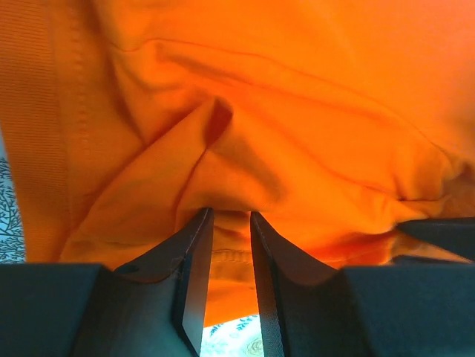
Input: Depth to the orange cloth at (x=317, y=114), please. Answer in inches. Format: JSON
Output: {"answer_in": 5.7}
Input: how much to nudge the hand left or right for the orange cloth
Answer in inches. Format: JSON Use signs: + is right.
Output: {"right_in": 1.7}
